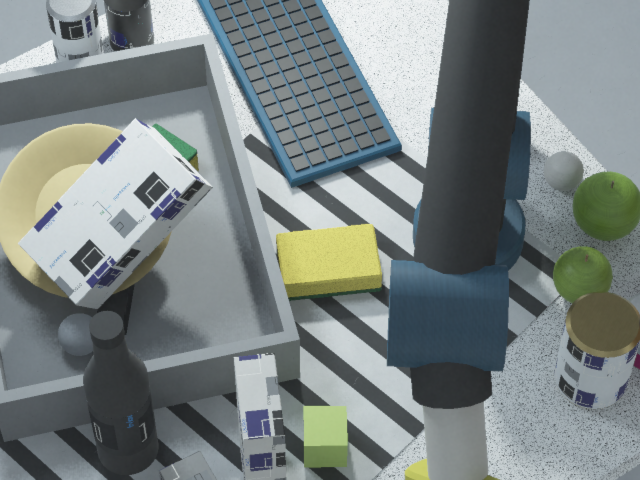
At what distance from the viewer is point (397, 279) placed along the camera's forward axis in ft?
5.03

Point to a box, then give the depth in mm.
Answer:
(260, 418), 1653 mm

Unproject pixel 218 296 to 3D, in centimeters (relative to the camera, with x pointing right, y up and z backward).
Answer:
(-10.5, -5.8, -193.7)

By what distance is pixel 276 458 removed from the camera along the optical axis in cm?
167.7

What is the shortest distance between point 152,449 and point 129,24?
514mm

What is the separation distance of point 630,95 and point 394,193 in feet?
3.60

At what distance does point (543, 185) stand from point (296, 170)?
267 millimetres

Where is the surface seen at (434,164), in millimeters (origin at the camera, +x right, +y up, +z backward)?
(96, 63, -1574)

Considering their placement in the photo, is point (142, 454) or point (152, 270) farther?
point (152, 270)

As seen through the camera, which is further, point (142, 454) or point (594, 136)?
point (594, 136)

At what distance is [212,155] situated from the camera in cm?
203.8

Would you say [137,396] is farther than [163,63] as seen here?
No

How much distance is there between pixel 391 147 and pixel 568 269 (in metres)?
0.26

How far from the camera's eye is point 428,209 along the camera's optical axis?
1.57 m

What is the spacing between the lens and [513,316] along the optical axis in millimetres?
1928

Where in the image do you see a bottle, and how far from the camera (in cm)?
(119,399), 170.7 cm

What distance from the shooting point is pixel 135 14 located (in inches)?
81.26

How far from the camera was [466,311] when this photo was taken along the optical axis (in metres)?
1.52

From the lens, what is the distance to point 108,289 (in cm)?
187.4
